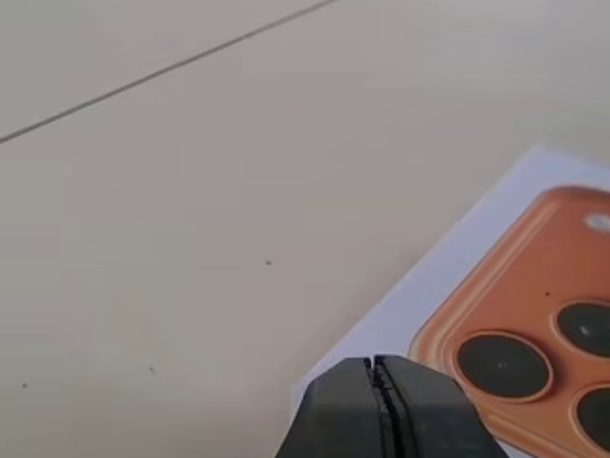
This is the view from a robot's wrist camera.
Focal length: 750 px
the surface at (14,396) distance to camera = 0.13 m
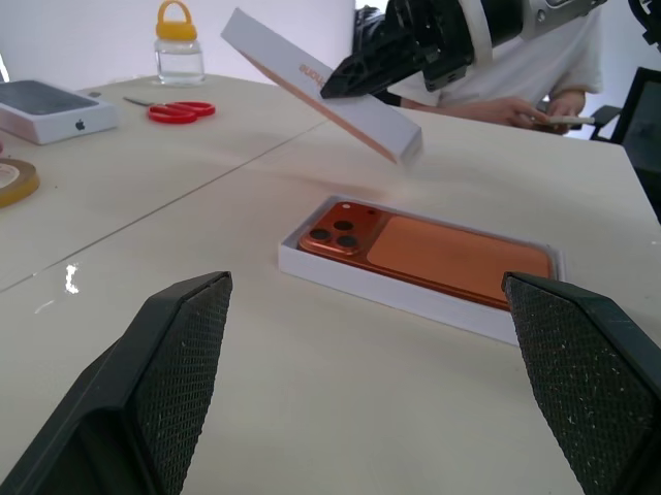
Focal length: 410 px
the surface at (50,183) distance to camera = 0.36 m
